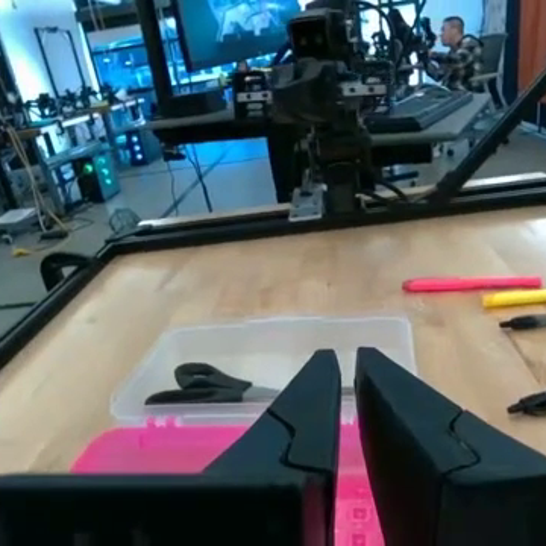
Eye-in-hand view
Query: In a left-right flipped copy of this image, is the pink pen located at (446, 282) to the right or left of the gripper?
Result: left
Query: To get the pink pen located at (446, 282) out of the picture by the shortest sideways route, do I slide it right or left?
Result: right
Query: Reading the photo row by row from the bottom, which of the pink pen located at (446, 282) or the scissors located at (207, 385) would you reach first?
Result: the scissors
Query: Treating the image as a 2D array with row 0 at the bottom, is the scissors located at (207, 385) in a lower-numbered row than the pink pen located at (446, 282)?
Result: yes
